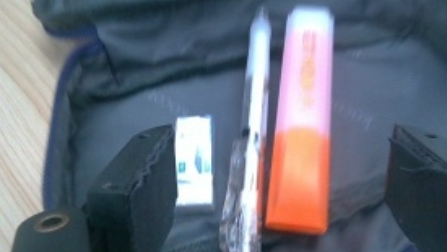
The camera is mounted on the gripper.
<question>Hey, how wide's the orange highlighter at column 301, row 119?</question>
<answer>2.4 centimeters</answer>
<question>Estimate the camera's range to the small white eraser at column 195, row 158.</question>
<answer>15.8 centimeters</answer>
